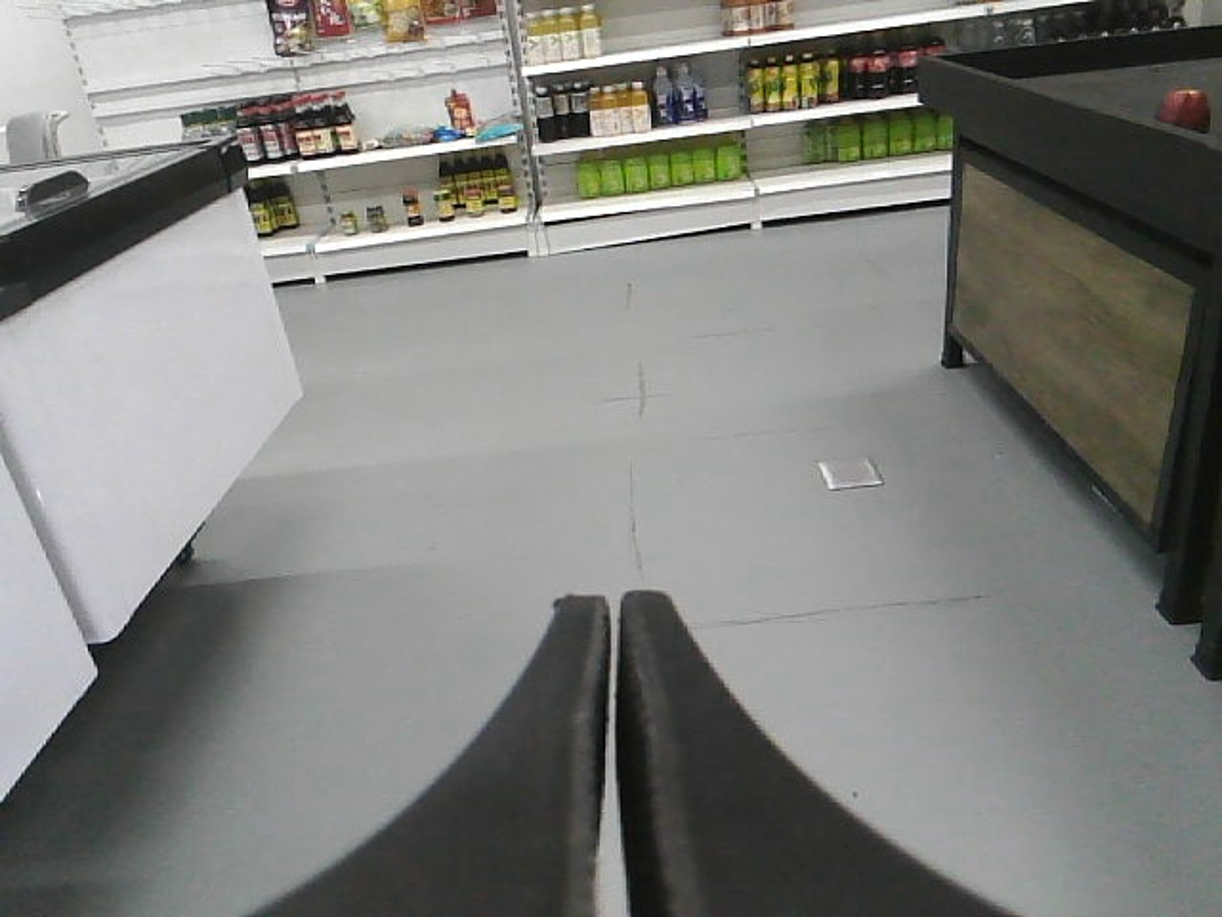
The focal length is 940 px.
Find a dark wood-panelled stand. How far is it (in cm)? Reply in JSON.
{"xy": [1083, 287], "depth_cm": 164.0}
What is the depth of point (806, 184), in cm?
382.2
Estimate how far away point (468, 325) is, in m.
3.23
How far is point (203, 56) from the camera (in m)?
4.03
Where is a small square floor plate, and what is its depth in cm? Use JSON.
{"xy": [842, 472], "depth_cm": 202.9}
